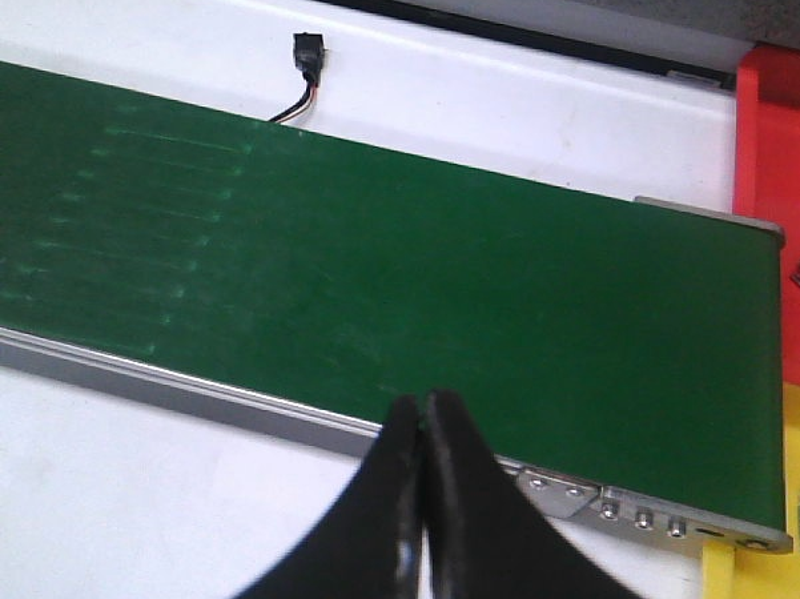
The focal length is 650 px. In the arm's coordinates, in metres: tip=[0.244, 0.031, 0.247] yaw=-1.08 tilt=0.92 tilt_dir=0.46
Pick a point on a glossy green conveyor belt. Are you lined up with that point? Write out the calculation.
Glossy green conveyor belt: at (341, 276)
Going straight down, the gripper lands at: (427, 576)
Error right in the image ≈ -0.040 m
Error up in the image ≈ 0.131 m
Image right, in the arm's axes = (cos(yaw), sin(yaw)) = (cos(-1.08), sin(-1.08)) = (0.471, -0.882)
Image up, in the arm's axes = (-sin(yaw), cos(yaw)) = (0.882, 0.471)
Move = error right · image right + error up · image up = -0.040 · (0.471, -0.882) + 0.131 · (0.882, 0.471) = (0.097, 0.097) m
Target = tip + move = (0.244, 0.031) + (0.097, 0.097) = (0.341, 0.128) m
Distance to move = √(0.097² + 0.097²) = 0.137 m
Lined up (within 0.02 m)? 0.137 ≥ 0.02, so no
